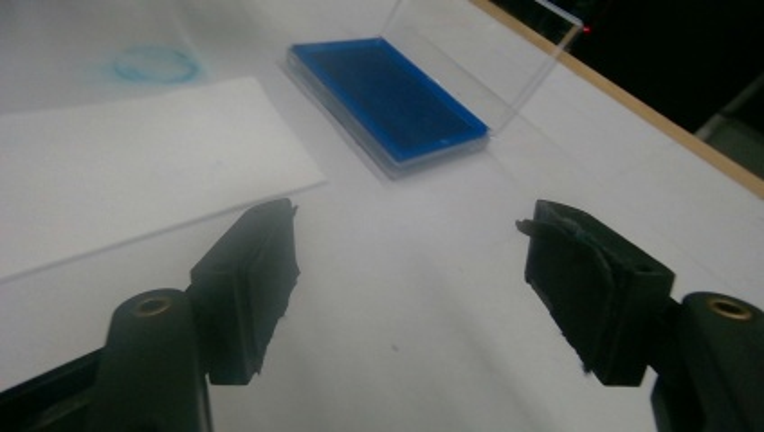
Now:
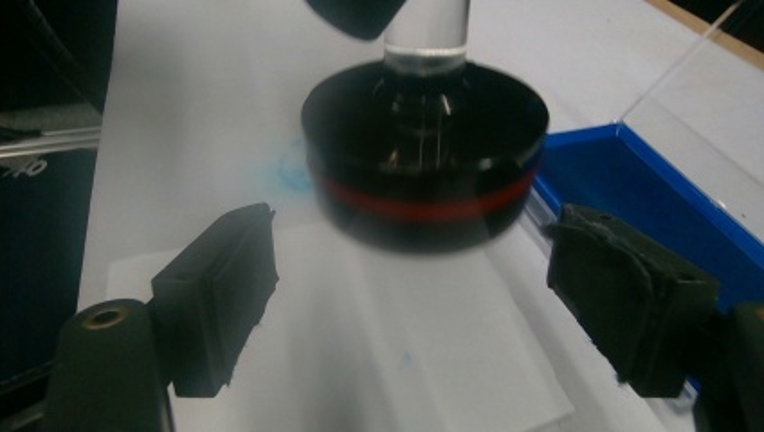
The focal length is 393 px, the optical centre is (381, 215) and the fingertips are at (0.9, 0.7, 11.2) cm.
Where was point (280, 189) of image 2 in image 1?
[118, 80]
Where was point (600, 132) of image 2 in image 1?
[365, 42]
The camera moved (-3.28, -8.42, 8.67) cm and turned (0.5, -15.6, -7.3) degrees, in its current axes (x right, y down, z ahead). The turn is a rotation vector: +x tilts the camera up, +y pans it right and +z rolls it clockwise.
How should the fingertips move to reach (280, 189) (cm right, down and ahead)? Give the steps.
In image 1: (118, 80)
Lens distortion: small
With the camera's turn undone = (118, 80) rotated by (-0.5, 15.6, 7.3) degrees = (268, 78)
Shift in y = 78 - 189 = -111 px
Pixels from centre = 78 - 215 = -137 px
Depth = (focal length · move down - pixels from centre · move ahead) / shift = (393 · (-8.42) - (-137) · 8.67) / (-111) = (-3309.06 - (-1187.79)) / (-111) = -2121.27 / (-111) = 19.1 cm
Right of the camera = (x - centre x) · depth / focal length = (280 - 381) · 19.1 / 393 = -4.9 cm
Down from the camera = (y - centre y) · depth / focal length = (189 - 215) · 19.1 / 393 = -1.3 cm
Offset = (right, down, depth) - fingertips = (-4.9, -1.3, 19.1) - (0.9, 0.7, 11.2) = (-5.8, -2.0, 7.9) cm
Between the fingers? no
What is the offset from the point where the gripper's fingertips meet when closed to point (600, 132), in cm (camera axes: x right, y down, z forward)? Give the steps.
In image 1: (365, 42)
Lens distortion: small
With the camera's turn undone = (365, 42) rotated by (-0.5, 15.6, 7.3) degrees = (496, 47)
Shift in x = 496 - 600 = -104 px
Pixels from centre = 496 - 381 = 115 px
Depth = (focal length · move right - pixels from centre · move ahead) / shift = (393 · (-3.28) - 115 · 8.67) / (-104) = (-1289.04 - 997.05) / (-104) = -2286.09 / (-104) = 22.0 cm
Right of the camera ≈ 12.4 cm
Down from the camera ≈ -4.7 cm
Offset = (right, down, depth) - fingertips = (12.4, -4.7, 22.0) - (0.9, 0.7, 11.2) = (11.5, -5.4, 10.8) cm
Between the fingers? no
